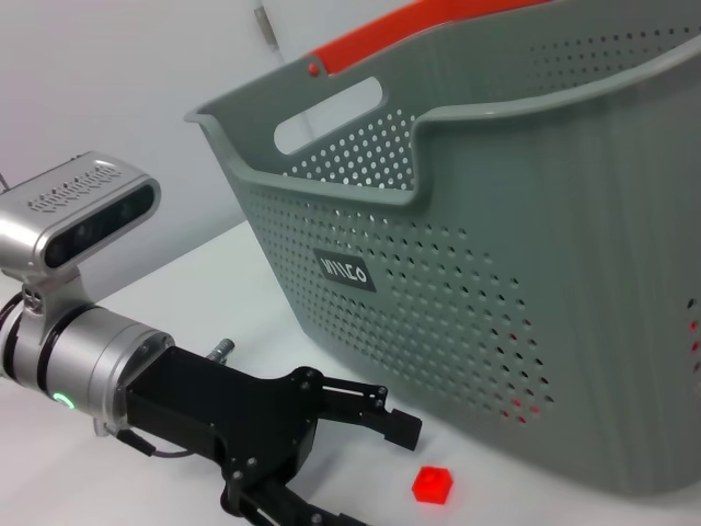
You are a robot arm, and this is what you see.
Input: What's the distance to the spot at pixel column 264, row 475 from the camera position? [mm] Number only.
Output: 300
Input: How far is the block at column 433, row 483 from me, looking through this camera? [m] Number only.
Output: 0.35
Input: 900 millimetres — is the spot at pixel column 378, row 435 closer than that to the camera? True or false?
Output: true
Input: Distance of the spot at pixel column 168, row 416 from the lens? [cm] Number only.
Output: 33
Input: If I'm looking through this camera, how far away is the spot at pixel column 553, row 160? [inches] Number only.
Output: 9
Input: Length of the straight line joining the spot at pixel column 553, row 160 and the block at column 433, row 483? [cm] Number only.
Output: 20
